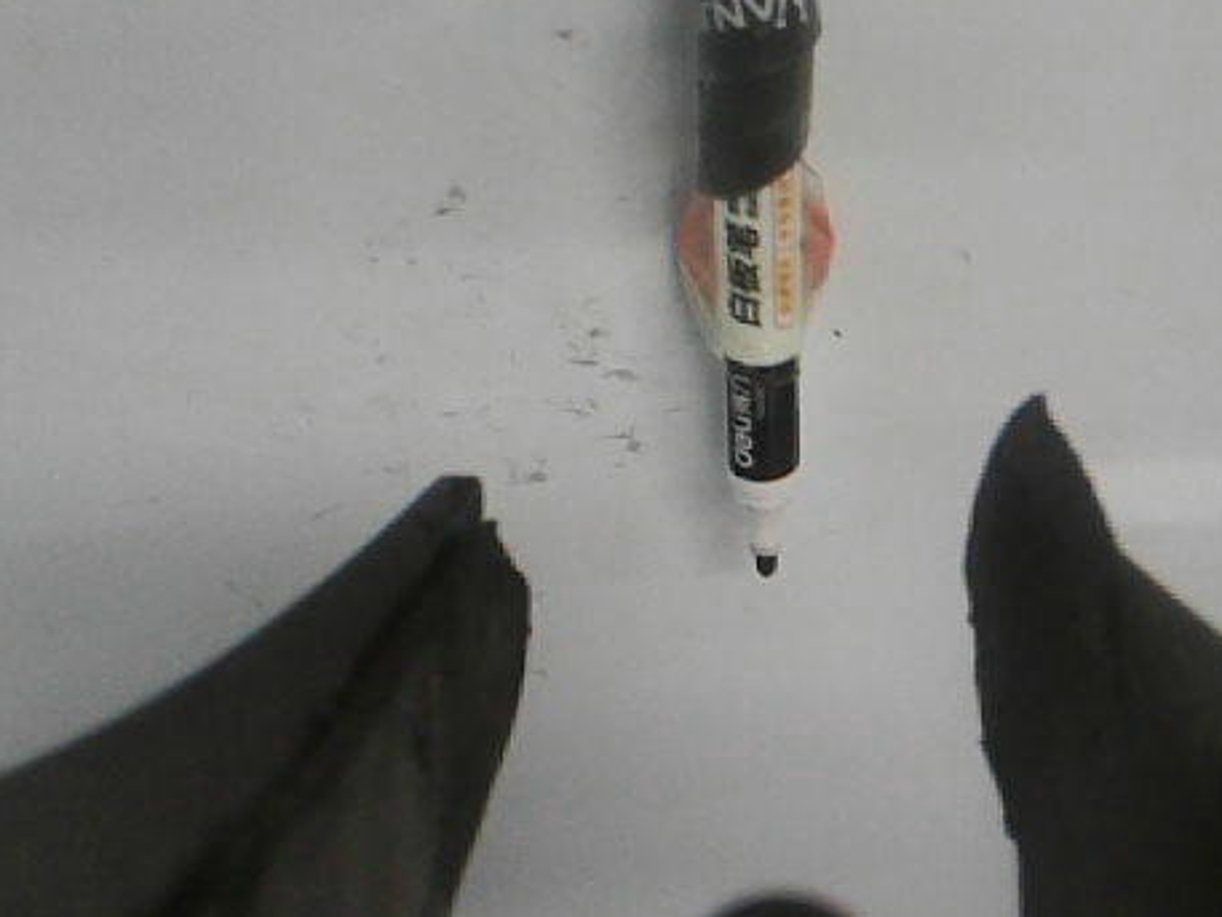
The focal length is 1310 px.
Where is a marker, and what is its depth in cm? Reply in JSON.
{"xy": [758, 14], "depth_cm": 20.9}
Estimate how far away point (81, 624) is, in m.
0.305
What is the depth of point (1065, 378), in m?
0.281
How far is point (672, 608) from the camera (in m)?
0.308
